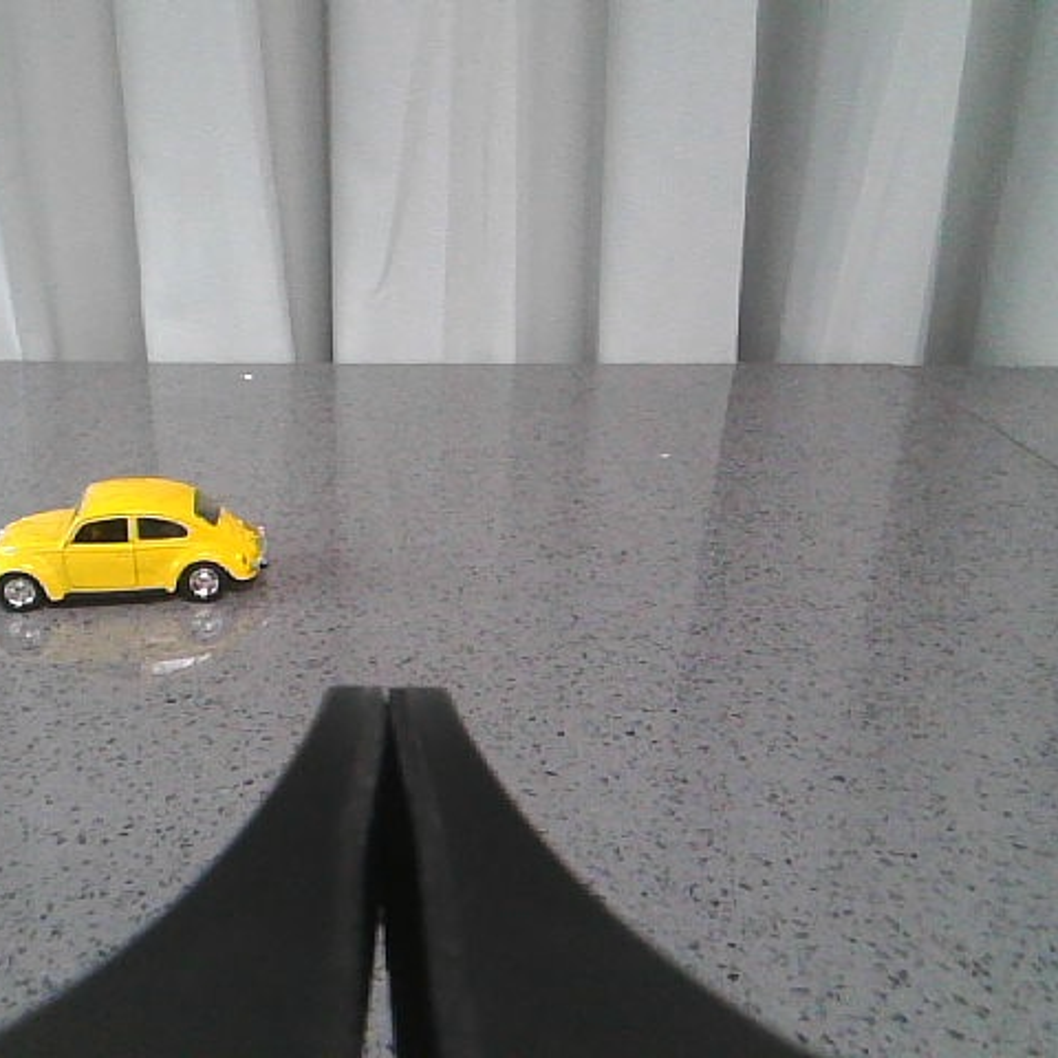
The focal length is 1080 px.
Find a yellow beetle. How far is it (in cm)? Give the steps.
Location: (139, 534)
Edge pixels: (113, 480), (119, 590)
Span in the image = sqrt((119 - 113)^2 + (590 - 480)^2) = 110 px
Actual span ≈ 4.4 cm
Depth = focal length * actual span / span in the image = 1080 * 4.4 / 110 = 43.2 cm
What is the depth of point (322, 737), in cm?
9.9
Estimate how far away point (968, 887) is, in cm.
27.8
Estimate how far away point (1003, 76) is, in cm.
69.1
